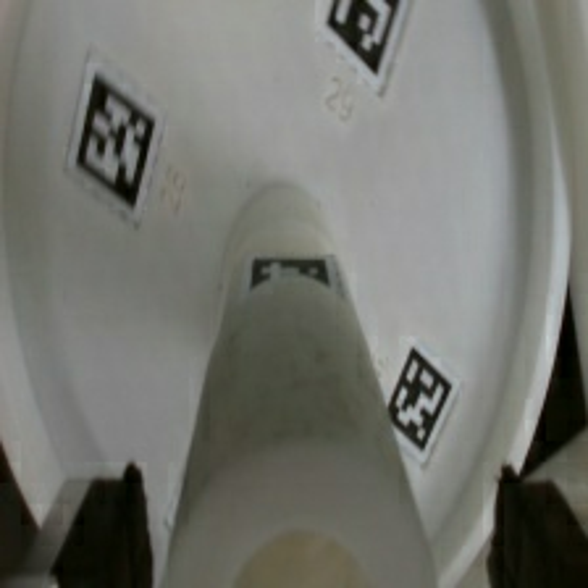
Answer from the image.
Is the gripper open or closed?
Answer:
The gripper is open, with its fingers spread apart.
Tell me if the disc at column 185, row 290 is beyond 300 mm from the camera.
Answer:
No
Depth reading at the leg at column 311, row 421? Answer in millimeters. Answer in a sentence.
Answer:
I'd say 62 mm.
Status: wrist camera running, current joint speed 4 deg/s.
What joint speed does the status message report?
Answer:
4 deg/s
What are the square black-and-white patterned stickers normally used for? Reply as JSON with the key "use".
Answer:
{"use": "letting a camera identify objects and track their position"}
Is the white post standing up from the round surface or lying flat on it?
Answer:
Standing up from it
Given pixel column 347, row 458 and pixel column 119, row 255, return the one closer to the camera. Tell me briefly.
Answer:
Closer: pixel column 347, row 458
